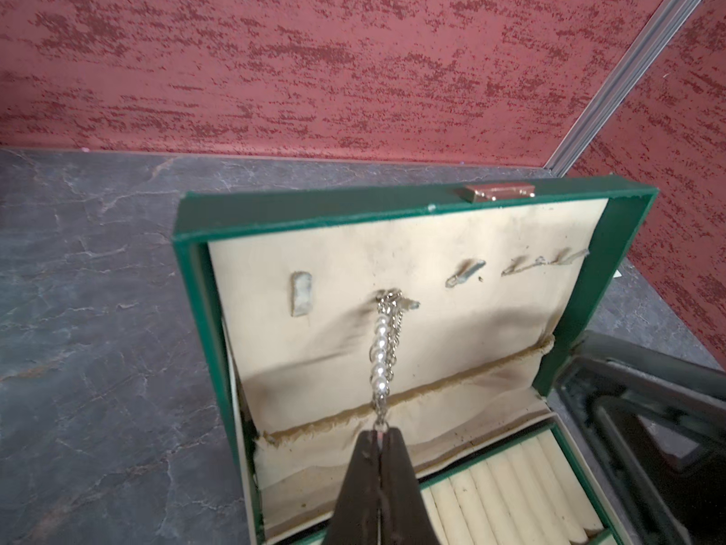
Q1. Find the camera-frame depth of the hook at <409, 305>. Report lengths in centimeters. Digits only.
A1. 14.1

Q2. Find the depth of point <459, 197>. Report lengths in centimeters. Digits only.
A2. 11.8

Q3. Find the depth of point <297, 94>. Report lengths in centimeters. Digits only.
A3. 41.7

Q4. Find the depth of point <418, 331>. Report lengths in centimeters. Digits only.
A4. 17.0

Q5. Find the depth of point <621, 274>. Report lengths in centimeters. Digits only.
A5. 46.4

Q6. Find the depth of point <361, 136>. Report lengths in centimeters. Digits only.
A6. 49.0

